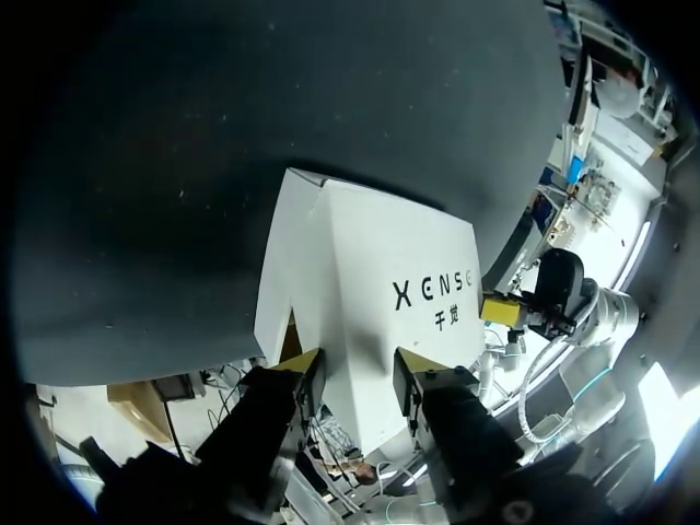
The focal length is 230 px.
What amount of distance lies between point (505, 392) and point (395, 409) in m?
2.084

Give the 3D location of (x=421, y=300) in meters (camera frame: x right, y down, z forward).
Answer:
(0.039, 0.019, 0.144)

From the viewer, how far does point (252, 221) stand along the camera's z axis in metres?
0.125

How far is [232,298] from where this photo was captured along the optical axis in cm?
14.8

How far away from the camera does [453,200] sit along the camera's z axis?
9.83 inches

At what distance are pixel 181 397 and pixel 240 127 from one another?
1.178 meters

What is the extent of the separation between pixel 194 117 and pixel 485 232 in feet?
1.495

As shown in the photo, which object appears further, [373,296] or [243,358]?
[243,358]

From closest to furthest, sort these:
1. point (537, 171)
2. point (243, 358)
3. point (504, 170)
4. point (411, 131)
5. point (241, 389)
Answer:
point (241, 389), point (411, 131), point (243, 358), point (504, 170), point (537, 171)

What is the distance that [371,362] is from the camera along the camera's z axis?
11.3cm

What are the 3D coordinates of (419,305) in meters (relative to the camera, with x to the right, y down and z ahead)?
(0.038, 0.022, 0.142)

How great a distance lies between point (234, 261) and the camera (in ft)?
0.437

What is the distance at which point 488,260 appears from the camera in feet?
1.786

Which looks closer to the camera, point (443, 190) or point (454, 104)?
point (454, 104)

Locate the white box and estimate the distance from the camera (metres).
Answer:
(366, 246), 0.112 metres

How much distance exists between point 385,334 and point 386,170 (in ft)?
0.390

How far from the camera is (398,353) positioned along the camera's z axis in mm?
109

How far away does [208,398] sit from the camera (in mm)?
1246
